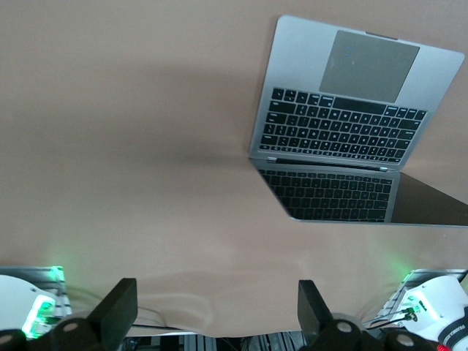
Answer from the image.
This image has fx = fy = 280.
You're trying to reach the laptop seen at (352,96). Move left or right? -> Right.
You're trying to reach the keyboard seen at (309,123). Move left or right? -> Right.
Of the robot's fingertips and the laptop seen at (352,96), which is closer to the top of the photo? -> The laptop seen at (352,96).
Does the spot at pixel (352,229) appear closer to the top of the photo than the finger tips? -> Yes.
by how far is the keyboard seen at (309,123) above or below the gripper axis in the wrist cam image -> Up: 12.4 centimetres.
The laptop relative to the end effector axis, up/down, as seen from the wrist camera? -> Up: 16.4 centimetres.
